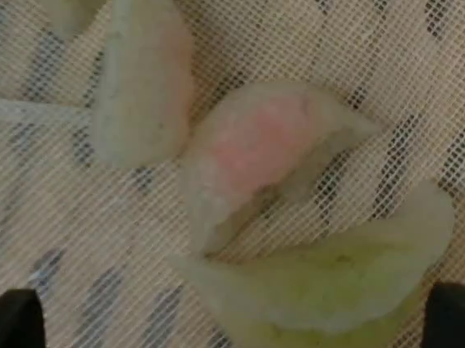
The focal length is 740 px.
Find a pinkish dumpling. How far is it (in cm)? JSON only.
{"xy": [276, 129], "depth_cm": 15.2}
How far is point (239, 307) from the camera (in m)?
0.152
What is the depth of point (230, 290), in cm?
15.2
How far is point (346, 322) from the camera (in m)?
0.149
